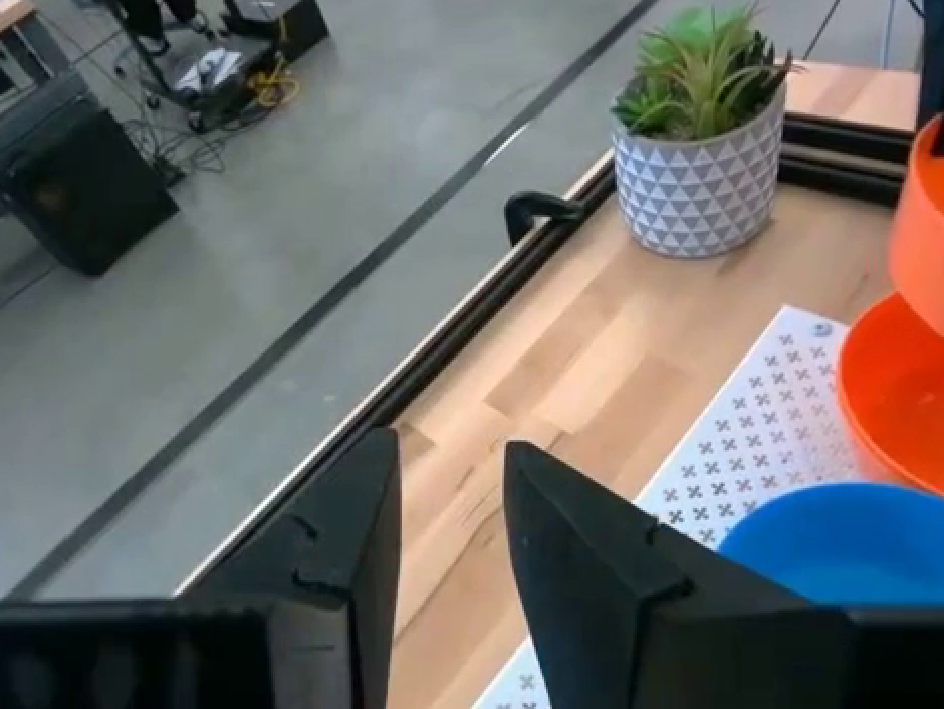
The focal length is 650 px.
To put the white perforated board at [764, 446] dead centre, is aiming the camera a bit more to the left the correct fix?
No

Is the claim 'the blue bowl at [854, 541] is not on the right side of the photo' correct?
No

